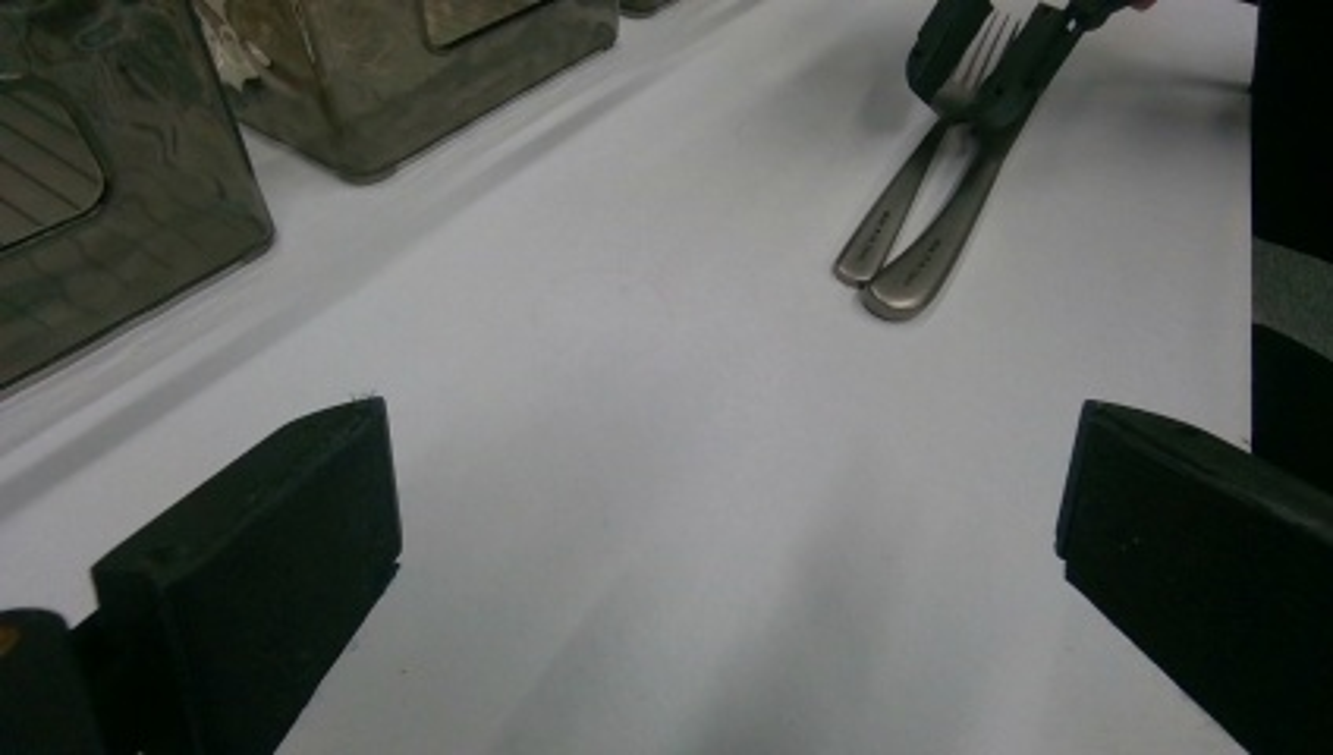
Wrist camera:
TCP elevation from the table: 0.048 meters.
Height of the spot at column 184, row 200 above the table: 0.025 meters.
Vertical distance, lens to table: 0.138 meters.
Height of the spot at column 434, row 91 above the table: 0.021 meters.
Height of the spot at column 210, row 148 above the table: 0.035 meters.
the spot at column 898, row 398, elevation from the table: 0.000 meters.
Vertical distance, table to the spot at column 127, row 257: 0.018 meters.
